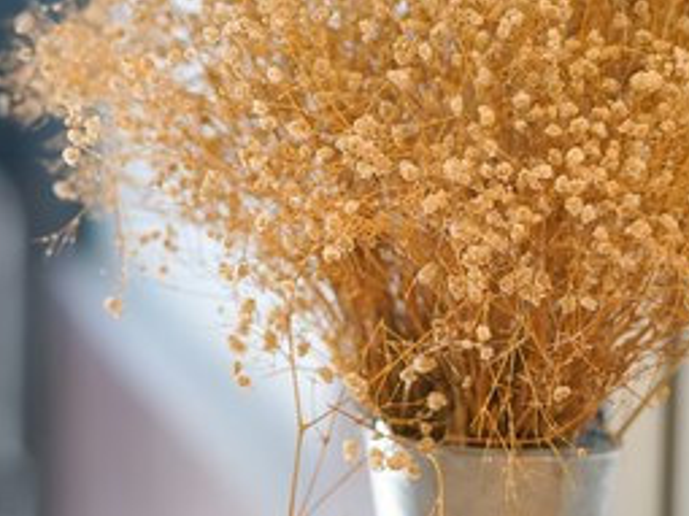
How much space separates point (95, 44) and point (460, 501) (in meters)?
0.30

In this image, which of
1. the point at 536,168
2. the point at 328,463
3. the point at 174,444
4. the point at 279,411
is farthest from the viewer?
the point at 174,444

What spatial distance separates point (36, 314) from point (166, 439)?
1218mm

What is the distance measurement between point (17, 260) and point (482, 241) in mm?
2963

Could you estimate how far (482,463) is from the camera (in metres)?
1.11

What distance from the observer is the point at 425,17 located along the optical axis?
3.42ft

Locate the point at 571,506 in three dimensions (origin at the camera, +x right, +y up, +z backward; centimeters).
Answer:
(11, -12, -112)

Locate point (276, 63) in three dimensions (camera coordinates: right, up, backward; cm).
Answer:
(-3, 9, -107)

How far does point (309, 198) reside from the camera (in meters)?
1.04

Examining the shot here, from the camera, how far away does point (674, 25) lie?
3.48 feet

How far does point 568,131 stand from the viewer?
1.01 m

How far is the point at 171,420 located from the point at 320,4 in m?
1.69

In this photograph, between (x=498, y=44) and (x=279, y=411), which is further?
(x=279, y=411)

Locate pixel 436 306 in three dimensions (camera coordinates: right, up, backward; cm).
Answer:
(4, -2, -107)

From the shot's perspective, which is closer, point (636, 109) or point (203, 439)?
point (636, 109)

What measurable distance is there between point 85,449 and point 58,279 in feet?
1.25

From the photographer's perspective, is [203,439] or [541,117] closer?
[541,117]

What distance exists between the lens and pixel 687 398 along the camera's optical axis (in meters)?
1.51

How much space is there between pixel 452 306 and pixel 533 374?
0.06 m

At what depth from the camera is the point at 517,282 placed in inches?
39.6

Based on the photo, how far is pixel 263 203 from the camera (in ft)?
3.62

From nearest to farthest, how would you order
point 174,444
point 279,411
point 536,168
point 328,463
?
point 536,168
point 328,463
point 279,411
point 174,444

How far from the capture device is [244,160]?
1.07 meters
